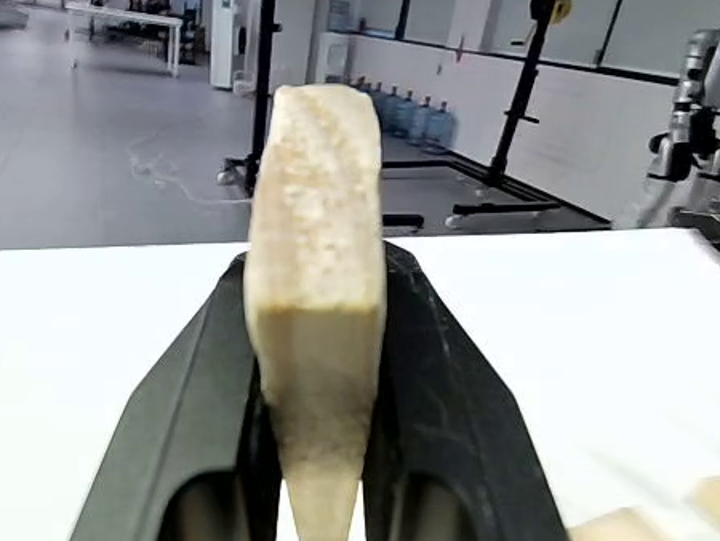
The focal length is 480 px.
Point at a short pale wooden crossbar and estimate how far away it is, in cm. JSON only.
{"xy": [314, 271], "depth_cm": 5.5}
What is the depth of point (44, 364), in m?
0.33
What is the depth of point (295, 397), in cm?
6.0
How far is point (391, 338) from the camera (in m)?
0.07
